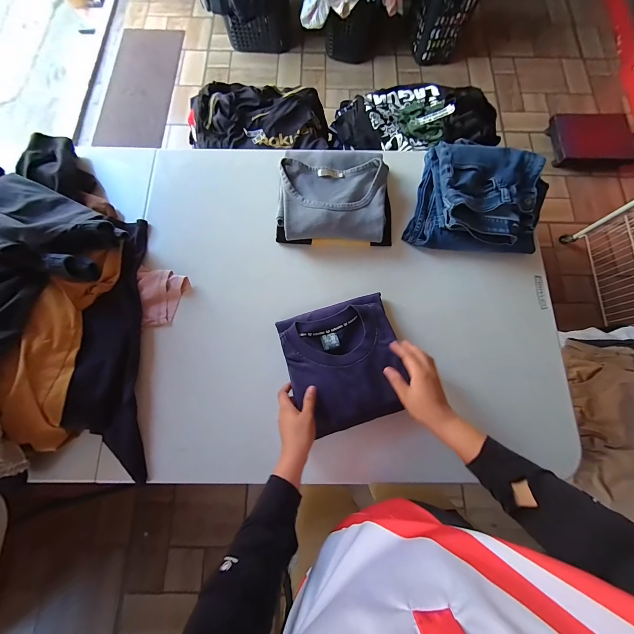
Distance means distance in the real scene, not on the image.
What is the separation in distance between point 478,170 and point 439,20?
5.446 ft

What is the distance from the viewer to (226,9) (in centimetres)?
148.2

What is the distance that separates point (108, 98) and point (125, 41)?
506 mm

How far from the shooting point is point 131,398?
0.524 m

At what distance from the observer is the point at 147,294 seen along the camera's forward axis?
0.582 meters

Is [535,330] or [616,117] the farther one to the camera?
[616,117]

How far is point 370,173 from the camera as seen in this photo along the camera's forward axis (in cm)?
60.9

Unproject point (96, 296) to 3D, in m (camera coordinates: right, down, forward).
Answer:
(-0.439, -0.040, 0.548)

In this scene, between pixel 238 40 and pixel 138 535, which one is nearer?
pixel 138 535

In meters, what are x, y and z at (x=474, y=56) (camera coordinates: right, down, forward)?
(0.981, -1.620, 1.717)

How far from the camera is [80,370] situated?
1.641 ft

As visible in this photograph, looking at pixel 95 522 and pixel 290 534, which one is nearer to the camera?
pixel 290 534

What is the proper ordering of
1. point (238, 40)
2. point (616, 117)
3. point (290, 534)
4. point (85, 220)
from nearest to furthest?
1. point (290, 534)
2. point (85, 220)
3. point (616, 117)
4. point (238, 40)

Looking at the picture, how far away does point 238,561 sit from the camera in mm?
315

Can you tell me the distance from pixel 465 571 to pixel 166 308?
0.617 meters

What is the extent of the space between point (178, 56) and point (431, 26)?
154.1 centimetres

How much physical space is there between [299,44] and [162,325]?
2.080 m

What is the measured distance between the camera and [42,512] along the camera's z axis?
114.7 centimetres

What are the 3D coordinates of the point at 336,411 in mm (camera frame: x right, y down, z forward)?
(35, 167, 485)

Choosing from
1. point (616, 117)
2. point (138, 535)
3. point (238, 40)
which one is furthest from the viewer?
point (238, 40)

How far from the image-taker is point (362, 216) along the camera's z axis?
0.582 m

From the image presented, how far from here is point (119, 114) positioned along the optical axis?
161.6 centimetres

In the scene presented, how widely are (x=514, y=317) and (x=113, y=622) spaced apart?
1685 millimetres
